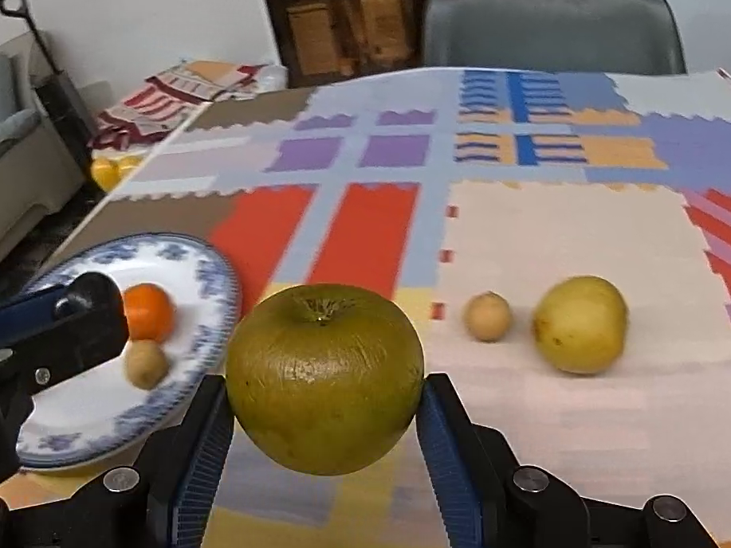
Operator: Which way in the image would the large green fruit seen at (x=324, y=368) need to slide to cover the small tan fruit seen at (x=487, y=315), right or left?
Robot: Right.
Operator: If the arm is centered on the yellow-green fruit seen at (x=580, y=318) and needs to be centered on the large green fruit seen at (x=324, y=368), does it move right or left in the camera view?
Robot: Left.
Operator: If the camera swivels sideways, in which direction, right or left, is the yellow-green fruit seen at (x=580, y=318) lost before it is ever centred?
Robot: Left.
